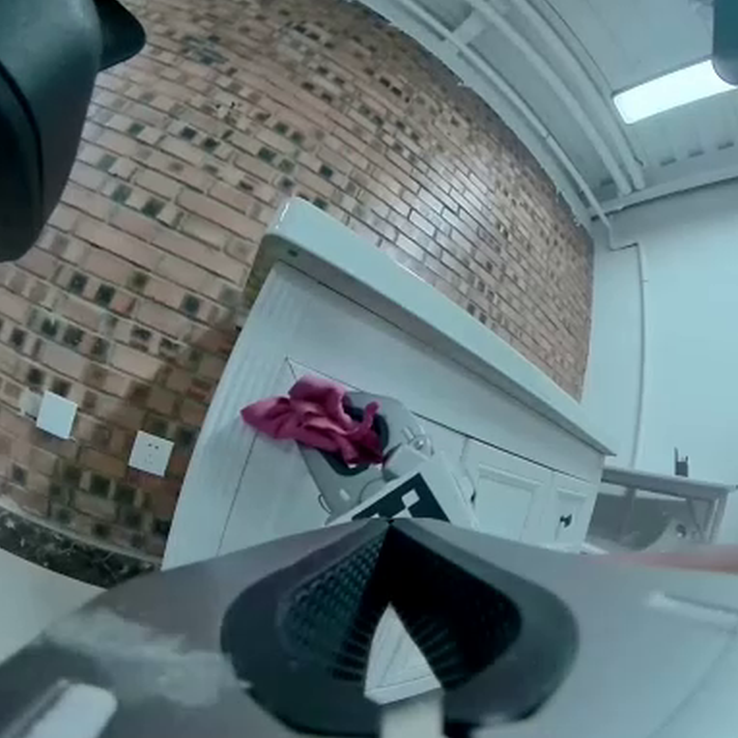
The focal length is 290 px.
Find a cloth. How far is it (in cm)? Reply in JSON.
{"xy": [315, 418], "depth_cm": 24.1}
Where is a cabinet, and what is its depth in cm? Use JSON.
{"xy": [240, 431], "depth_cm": 25.8}
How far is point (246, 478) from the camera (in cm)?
25.8
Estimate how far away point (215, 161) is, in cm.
63.0
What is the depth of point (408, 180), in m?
0.957
